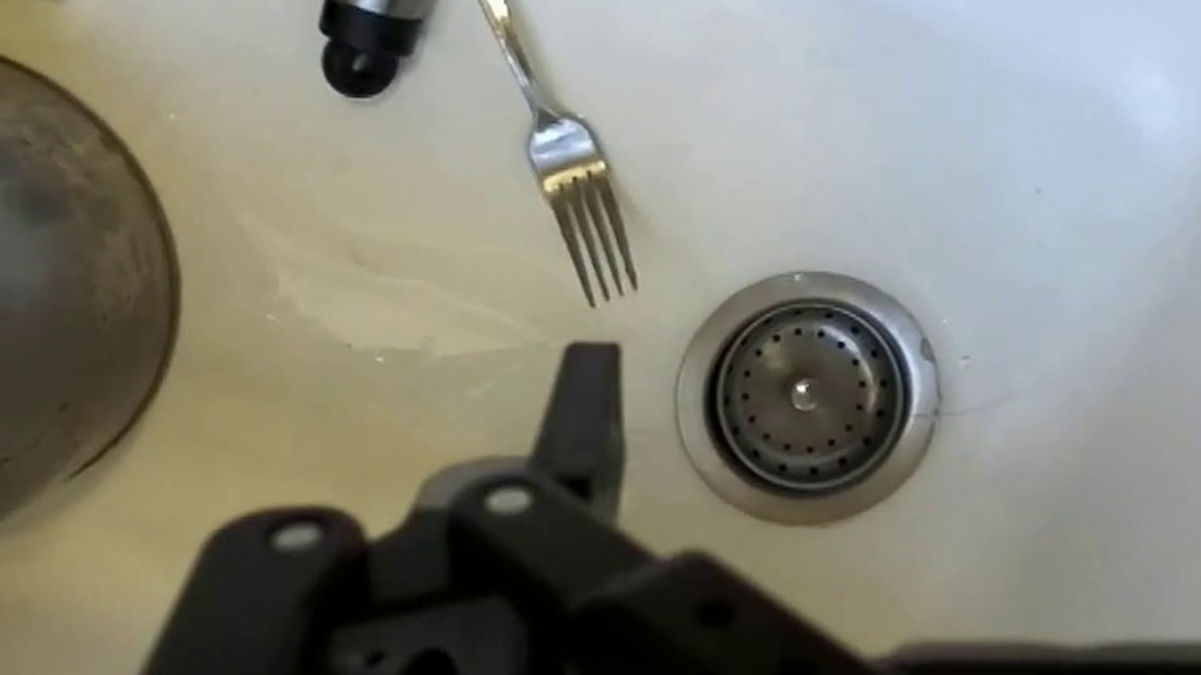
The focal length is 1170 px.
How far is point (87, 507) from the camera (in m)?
0.50
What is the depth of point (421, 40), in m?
0.46
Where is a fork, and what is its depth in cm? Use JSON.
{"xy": [486, 3], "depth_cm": 45.2}
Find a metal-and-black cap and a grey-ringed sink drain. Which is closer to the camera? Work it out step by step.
Metal-and-black cap: at (376, 3), depth ≈ 42.9 cm
Grey-ringed sink drain: at (808, 509), depth ≈ 50.9 cm
Comparison: 42.9 < 50.9
Closer: metal-and-black cap
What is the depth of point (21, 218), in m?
0.41
